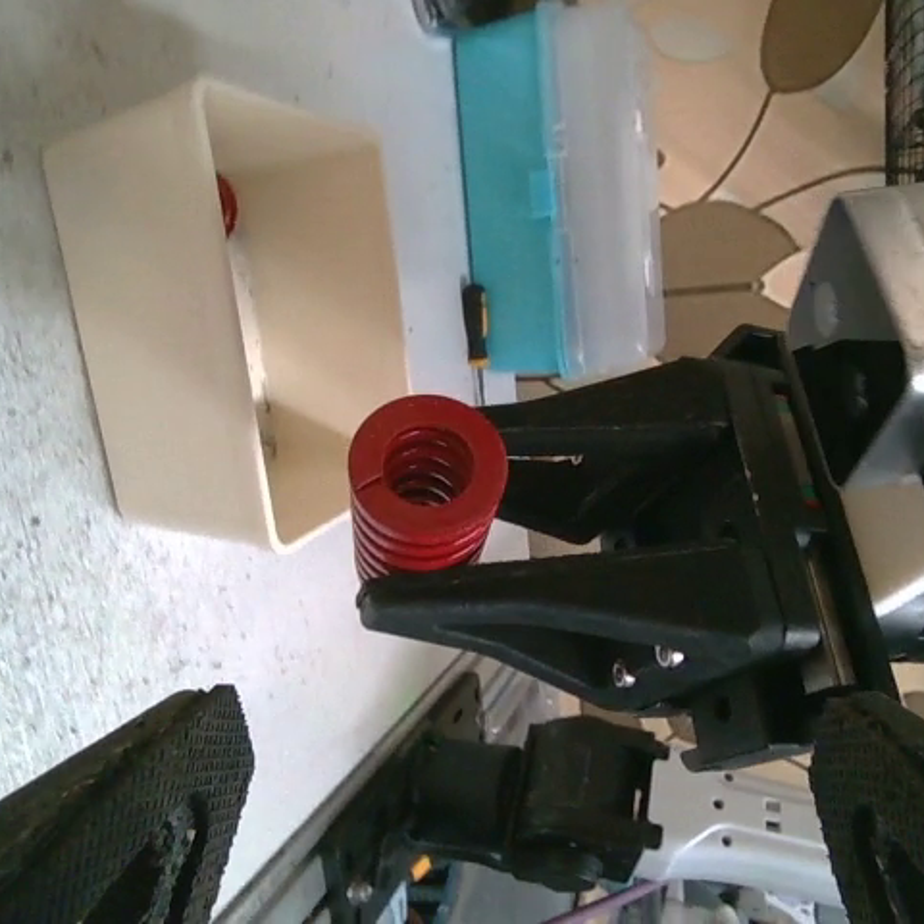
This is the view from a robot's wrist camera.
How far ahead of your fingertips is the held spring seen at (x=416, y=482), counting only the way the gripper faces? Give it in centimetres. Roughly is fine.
5 centimetres

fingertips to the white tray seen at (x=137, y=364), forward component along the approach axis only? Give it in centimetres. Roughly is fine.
16 centimetres

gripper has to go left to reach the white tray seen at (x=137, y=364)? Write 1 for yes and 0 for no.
1

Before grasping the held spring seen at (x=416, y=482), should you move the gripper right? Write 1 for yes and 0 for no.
0

